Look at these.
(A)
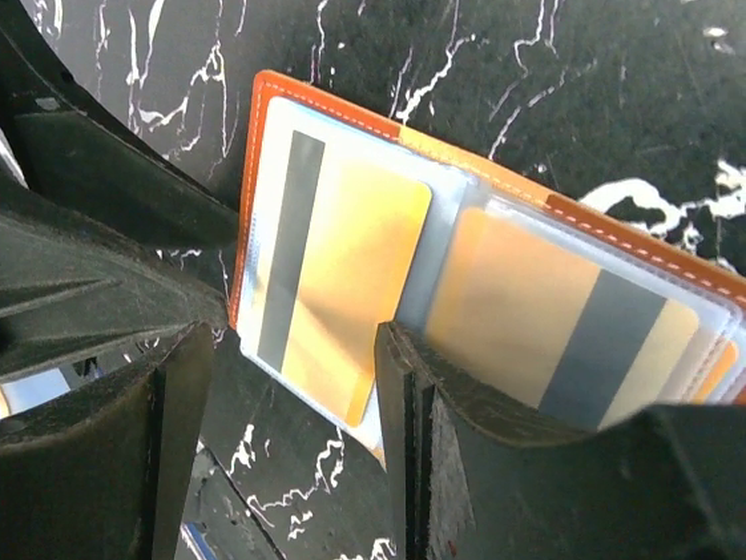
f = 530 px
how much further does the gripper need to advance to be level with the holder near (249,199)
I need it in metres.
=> 0.052
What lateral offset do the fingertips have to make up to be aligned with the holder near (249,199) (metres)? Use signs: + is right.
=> -0.016
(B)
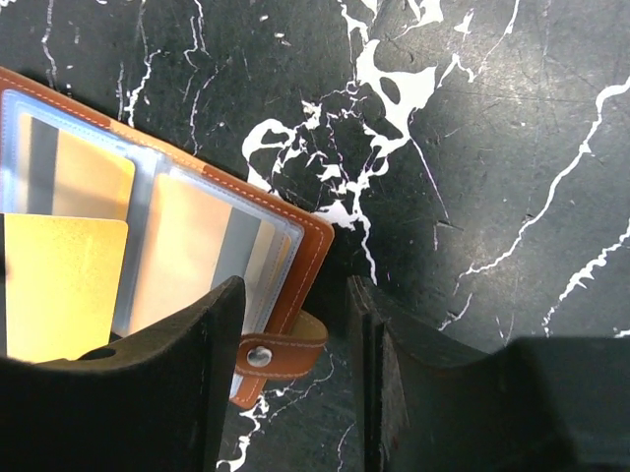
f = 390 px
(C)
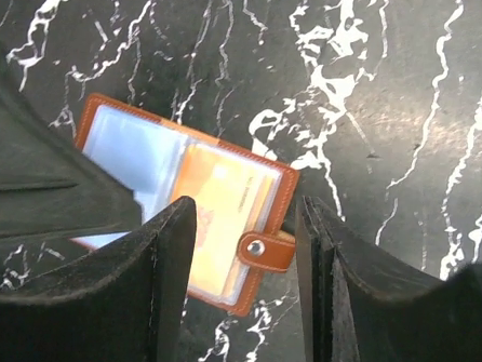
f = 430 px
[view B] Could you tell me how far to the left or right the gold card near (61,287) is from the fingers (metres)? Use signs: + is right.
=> -0.084
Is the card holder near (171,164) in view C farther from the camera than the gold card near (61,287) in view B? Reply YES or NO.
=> YES
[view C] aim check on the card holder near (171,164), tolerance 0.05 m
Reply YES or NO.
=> NO
